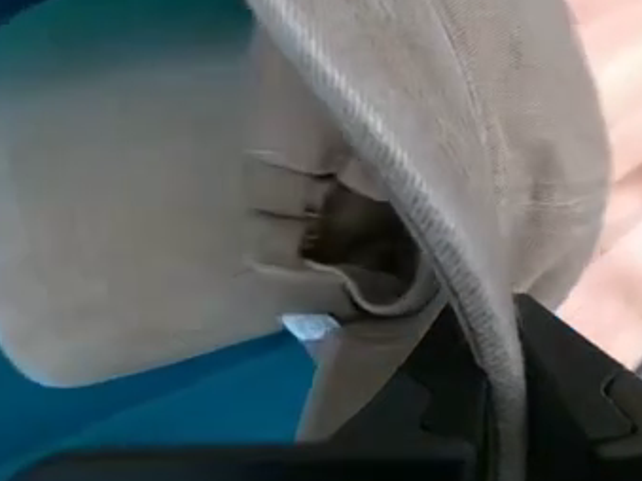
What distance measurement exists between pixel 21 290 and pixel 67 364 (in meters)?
0.03

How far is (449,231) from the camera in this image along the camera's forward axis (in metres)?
0.07

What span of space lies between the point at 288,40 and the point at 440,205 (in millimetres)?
29

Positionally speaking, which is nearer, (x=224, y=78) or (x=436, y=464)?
(x=436, y=464)

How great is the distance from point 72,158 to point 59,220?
2.1 centimetres

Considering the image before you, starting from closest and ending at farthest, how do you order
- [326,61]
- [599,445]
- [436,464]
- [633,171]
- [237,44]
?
[436,464], [599,445], [326,61], [237,44], [633,171]

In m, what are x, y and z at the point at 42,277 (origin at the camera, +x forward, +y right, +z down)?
(0.223, -0.090, 0.012)

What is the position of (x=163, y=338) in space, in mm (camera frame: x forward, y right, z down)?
(235, -55, 35)

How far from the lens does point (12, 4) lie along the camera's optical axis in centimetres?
19.6

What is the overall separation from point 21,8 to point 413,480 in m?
0.20

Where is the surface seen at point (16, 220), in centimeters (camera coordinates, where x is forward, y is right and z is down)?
(21.6, -9.5, -0.7)

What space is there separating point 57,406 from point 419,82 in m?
0.20

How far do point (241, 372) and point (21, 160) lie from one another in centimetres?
10.9

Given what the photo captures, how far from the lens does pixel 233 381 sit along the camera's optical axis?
25.4 centimetres

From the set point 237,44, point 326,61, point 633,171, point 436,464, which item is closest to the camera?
point 436,464

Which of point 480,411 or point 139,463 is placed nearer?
point 139,463

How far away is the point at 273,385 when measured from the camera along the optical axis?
0.26m

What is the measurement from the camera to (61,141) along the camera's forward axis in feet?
0.69

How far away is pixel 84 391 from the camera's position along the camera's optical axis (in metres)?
0.24

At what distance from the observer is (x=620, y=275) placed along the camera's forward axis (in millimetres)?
449

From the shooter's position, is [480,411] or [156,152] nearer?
[480,411]

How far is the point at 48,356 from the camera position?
231 millimetres

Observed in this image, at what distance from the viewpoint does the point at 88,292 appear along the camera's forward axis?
0.23 m
